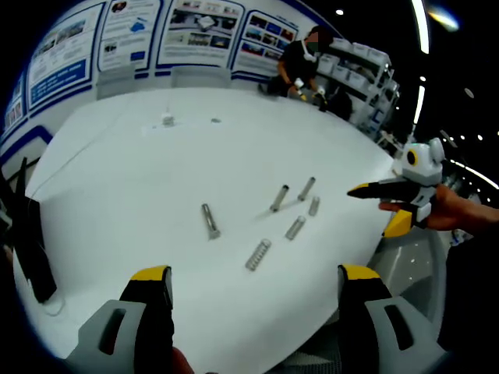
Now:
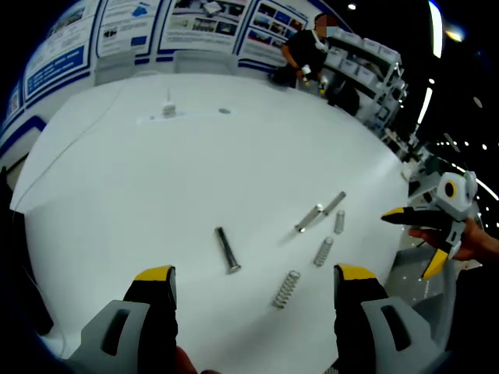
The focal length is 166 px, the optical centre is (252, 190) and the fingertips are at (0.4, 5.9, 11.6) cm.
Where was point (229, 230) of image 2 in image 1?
[213, 206]
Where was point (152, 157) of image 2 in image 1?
[154, 158]
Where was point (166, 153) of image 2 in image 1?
[166, 155]
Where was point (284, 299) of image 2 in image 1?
[257, 263]
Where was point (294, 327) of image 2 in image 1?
[265, 289]
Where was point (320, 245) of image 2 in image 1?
[293, 223]
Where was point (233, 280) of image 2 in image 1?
[214, 243]
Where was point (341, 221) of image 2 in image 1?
[316, 205]
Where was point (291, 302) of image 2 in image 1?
[263, 266]
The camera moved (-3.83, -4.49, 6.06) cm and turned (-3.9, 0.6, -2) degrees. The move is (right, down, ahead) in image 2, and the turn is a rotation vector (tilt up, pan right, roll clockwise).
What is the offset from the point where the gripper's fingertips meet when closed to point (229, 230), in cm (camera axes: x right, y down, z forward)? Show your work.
Same point in image 1: (213, 206)
Lens distortion: small
Corrected for the turn = (213, 206) rotated by (3.9, -0.6, 2) degrees = (211, 193)
Parallax in y = 193 - 230 = -37 px
Pixels from centre = 193 - 190 = 3 px
Depth = (focal length * move down - pixels from centre * move ahead) / parallax = (166 * (-4.49) - 3 * 6.06) / (-37) = (-745.34 - 18.18) / (-37) = -763.52 / (-37) = 20.6 cm
Right of the camera = (x - centre x) * depth / focal length = (229 - 252) * 20.6 / 166 = -2.9 cm
Down from the camera = (y - centre y) * depth / focal length = (230 - 190) * 20.6 / 166 = 5.0 cm
Offset = (right, down, depth) - fingertips = (-2.9, 5.0, 20.6) - (0.4, 5.9, 11.6) = (-3.3, -0.9, 9.0) cm
Would closing now pinch that exact spot? no
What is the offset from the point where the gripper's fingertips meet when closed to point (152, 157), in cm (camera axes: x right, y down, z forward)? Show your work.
Same point in image 1: (154, 158)
Lens distortion: too large to triangulate
Depth ≈ 25.3 cm
Right of the camera ≈ -17.8 cm
Down from the camera ≈ -5.9 cm
Offset = (right, down, depth) - fingertips = (-17.8, -5.9, 25.3) - (0.4, 5.9, 11.6) = (-18.2, -11.8, 13.7) cm
Would closing now pinch that exact spot? no
